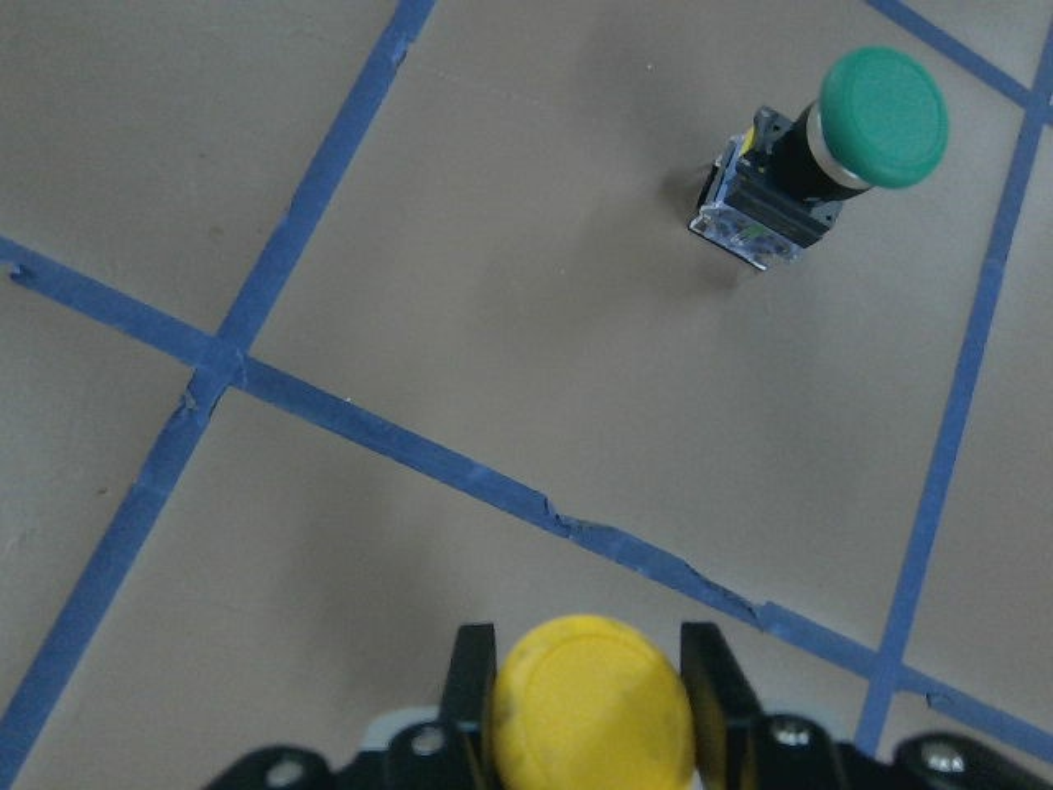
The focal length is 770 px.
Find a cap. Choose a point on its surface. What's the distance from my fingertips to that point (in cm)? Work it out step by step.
Where the fingertips would meet: pixel (586, 670), depth ≈ 16.0 cm
Cap: pixel (882, 107), depth ≈ 19.9 cm
Ahead = object depth − fingertip depth = 19.9 − 16.0 = 3.9 cm
Right of the fingertips ≈ 8.0 cm
Down from the fingertips ≈ -13.2 cm
Straight-line distance = √(ahead² + right² + down²) = √(3.9² + 8.0² + (-13.2)²) = 15.9 cm
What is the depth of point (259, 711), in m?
0.210
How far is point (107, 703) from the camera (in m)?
0.201
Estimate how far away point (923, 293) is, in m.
0.286
